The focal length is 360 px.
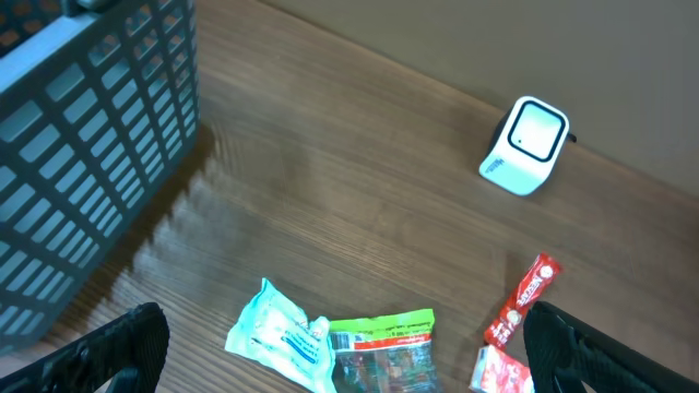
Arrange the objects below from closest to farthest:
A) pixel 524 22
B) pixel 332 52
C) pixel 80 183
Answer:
pixel 80 183 → pixel 524 22 → pixel 332 52

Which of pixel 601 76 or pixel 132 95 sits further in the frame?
pixel 601 76

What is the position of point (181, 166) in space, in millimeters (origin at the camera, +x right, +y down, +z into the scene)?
(-223, -41, 468)

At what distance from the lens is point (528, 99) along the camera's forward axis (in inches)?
20.96

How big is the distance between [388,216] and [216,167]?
24.3 centimetres

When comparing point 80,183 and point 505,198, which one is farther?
point 505,198

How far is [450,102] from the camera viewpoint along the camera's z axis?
24.66 inches

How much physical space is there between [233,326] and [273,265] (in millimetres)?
84

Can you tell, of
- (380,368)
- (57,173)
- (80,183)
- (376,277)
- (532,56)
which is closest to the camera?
(57,173)

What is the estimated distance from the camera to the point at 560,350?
0.262 feet

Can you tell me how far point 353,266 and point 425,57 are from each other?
1.290 feet

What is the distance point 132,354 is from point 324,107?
1.688ft

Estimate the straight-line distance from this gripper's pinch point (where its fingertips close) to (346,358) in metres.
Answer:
0.314

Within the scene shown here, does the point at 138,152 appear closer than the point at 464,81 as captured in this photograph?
Yes

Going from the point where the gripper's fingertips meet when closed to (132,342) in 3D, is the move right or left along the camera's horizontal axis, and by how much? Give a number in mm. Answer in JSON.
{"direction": "left", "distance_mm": 49}

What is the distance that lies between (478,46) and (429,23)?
3.42 inches

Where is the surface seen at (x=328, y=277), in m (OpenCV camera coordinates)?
(-0.027, 0.100, 0.440)

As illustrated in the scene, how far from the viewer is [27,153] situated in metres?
0.218

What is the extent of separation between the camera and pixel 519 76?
0.580 metres

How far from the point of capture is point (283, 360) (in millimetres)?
356

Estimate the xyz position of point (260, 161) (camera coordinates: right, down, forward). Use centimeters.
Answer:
(-12.5, -5.1, 49.6)

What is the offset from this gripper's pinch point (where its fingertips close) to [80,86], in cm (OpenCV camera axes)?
(-17.8, -10.7, 13.7)

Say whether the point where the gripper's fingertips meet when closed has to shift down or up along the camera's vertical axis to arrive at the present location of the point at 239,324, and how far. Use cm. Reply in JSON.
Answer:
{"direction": "down", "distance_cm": 10.3}

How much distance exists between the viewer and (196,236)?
429 mm

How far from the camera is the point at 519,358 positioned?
17.32 inches

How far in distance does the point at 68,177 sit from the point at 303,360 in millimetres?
257

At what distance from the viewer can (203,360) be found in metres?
0.372
